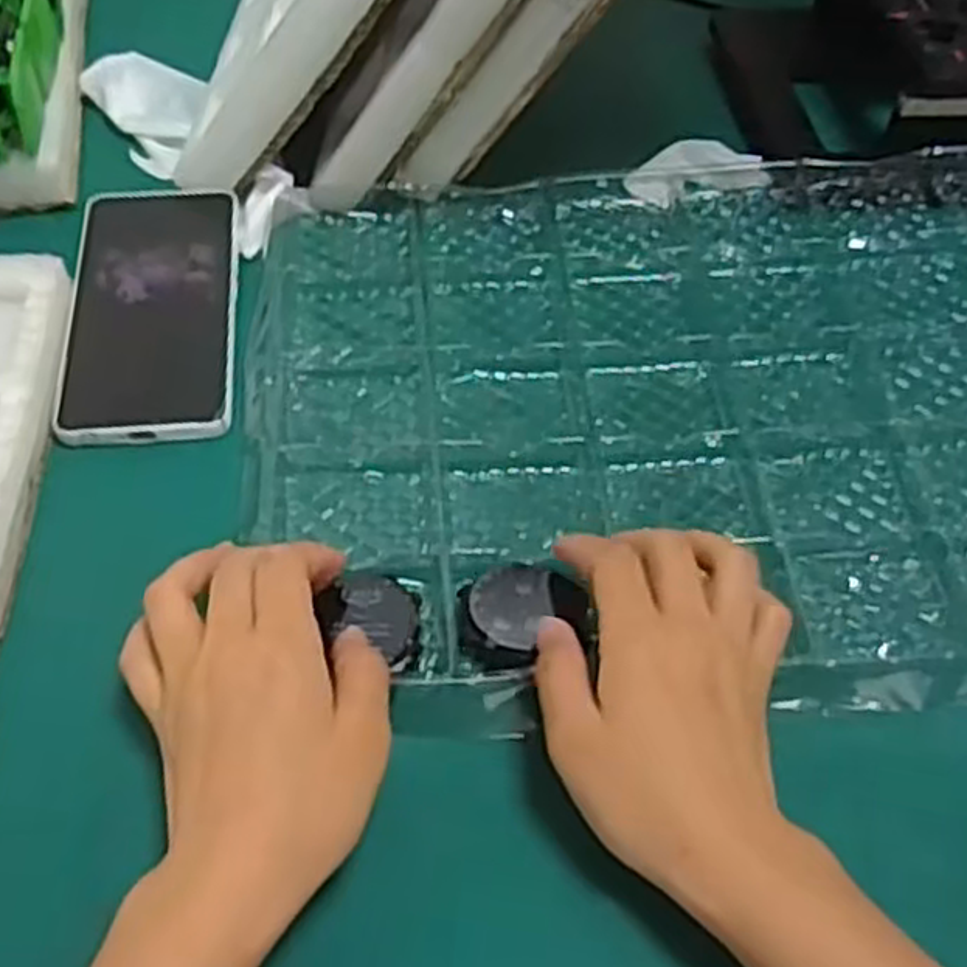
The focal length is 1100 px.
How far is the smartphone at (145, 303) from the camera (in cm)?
54.0
